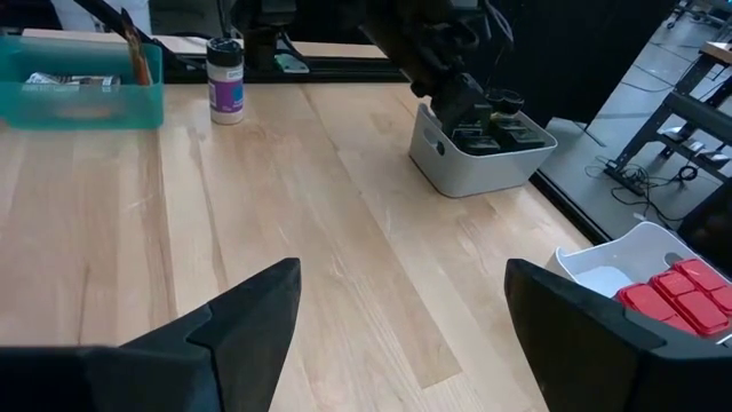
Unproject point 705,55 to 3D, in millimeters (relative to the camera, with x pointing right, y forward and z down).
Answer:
(2000, 2189, -909)

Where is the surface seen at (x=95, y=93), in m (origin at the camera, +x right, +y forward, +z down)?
(-0.343, 0.459, -0.144)

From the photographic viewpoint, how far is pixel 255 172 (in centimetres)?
49.4

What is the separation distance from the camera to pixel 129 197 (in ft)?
1.38

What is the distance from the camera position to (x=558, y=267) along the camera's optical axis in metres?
0.38

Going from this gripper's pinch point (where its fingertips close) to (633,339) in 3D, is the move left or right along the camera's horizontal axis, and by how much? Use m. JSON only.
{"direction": "right", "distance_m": 0.034}

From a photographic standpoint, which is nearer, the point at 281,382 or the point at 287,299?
the point at 287,299

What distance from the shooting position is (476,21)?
412 millimetres

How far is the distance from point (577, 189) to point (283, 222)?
2302mm

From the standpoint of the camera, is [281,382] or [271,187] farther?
[271,187]

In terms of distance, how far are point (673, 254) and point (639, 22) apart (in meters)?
2.63

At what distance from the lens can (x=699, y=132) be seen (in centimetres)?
256.0

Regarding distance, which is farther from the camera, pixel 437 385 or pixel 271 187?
pixel 271 187

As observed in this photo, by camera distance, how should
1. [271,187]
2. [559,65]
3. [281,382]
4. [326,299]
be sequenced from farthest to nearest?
[559,65]
[271,187]
[326,299]
[281,382]

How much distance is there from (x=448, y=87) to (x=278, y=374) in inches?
15.81

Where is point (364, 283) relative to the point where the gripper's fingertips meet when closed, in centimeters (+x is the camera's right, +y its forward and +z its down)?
(-1.6, 29.5, 6.3)

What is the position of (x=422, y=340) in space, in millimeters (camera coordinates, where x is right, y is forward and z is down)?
(53, 369, 132)

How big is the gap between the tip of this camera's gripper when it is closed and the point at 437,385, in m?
0.28

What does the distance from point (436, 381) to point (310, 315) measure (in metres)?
0.13

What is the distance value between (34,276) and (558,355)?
1.400ft

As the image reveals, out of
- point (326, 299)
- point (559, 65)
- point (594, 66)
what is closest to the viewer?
point (326, 299)

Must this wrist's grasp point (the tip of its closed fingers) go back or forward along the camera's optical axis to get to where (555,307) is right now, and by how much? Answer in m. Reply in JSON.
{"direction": "back", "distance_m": 0.028}

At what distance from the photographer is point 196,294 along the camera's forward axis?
1.159ft

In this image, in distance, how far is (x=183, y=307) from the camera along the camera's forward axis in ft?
1.12

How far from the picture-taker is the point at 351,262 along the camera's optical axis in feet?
1.38

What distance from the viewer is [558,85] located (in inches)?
75.01

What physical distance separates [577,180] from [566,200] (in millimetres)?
2067
